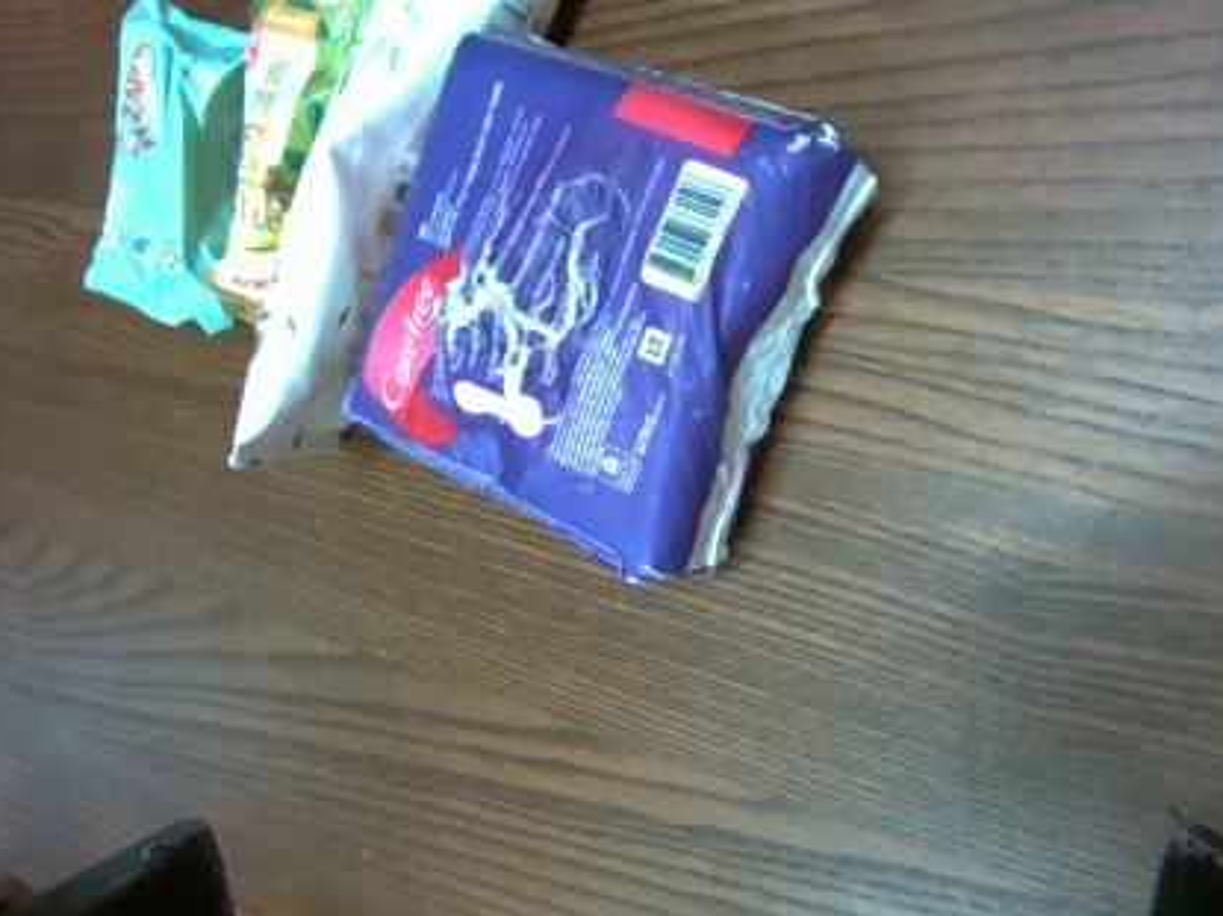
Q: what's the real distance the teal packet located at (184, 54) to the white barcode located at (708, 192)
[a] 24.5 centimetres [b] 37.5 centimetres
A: [a]
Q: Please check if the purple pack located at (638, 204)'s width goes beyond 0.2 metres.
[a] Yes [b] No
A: [b]
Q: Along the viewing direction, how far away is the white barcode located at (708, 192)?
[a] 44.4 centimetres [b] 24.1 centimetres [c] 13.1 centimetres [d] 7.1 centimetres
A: [b]
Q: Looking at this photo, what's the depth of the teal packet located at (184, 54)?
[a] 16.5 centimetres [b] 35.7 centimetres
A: [b]
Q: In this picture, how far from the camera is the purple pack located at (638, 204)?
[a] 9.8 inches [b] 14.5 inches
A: [a]
